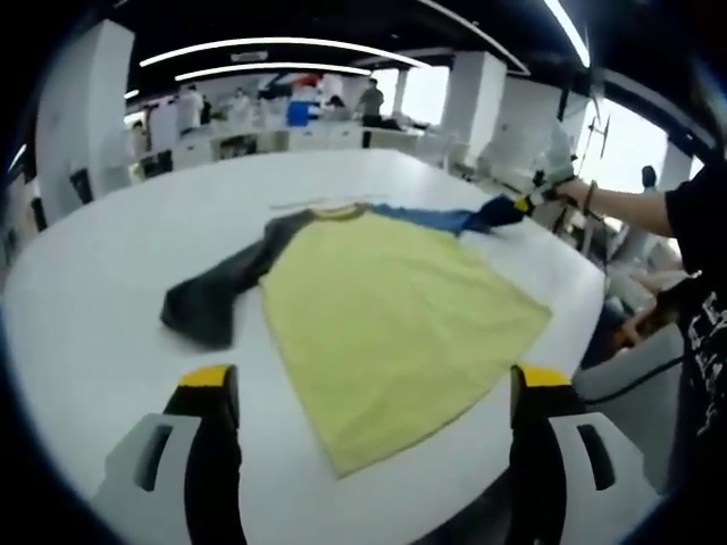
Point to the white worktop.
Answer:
[103, 353]

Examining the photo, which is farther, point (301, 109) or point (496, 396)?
point (301, 109)

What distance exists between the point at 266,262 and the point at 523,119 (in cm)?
533.2

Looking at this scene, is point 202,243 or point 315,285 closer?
point 315,285

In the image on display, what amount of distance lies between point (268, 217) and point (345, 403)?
38.5cm

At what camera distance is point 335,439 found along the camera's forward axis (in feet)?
0.53

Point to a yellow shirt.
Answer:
(397,329)

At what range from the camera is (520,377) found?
0.283 feet

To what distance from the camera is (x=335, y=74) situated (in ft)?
15.91

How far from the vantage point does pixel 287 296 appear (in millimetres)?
282

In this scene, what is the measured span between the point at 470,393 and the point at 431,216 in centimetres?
40.9

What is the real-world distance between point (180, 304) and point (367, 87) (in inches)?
211.45

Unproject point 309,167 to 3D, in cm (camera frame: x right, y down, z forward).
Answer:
(-21.4, -33.8, 75.9)

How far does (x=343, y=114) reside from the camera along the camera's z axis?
4.02m

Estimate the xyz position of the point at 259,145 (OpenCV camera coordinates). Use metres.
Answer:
(-2.214, -2.370, 3.955)

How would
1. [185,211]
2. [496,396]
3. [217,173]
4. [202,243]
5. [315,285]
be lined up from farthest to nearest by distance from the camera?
[217,173]
[185,211]
[202,243]
[315,285]
[496,396]

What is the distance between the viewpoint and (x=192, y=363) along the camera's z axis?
18.7cm

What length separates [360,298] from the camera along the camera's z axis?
0.30 meters

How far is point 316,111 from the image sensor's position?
15.023ft
